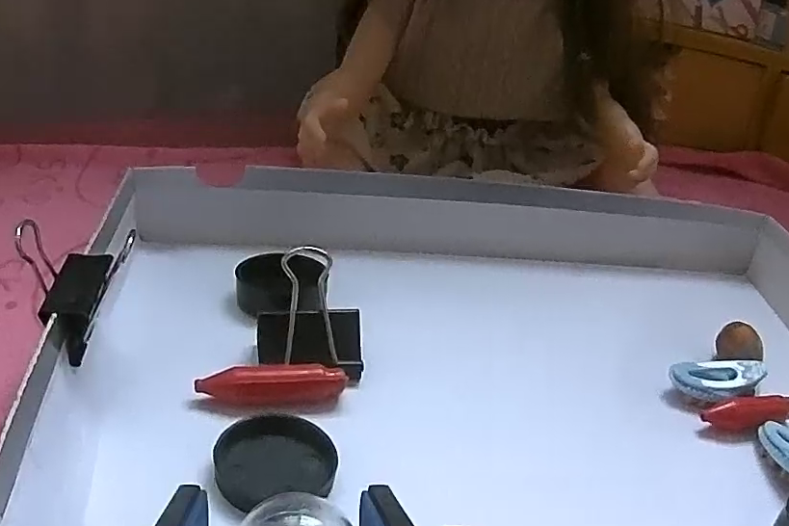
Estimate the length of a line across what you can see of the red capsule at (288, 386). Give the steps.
Physical size ≈ 4.6 cm
Edges: (194, 388), (347, 385)
Size in the image = sqrt((347 - 194)^2 + (388 - 385)^2) = 153 px
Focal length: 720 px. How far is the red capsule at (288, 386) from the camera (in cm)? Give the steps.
Distance = focal length * physical size / size in the image = 720 * 4.6 / 153 = 21.6 cm
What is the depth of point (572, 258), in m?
0.303
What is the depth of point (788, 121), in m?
0.417
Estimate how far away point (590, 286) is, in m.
0.289
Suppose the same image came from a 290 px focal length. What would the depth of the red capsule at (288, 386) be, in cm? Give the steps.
Distance = focal length * physical size / size in the image = 290 * 4.6 / 153 = 8.7 cm
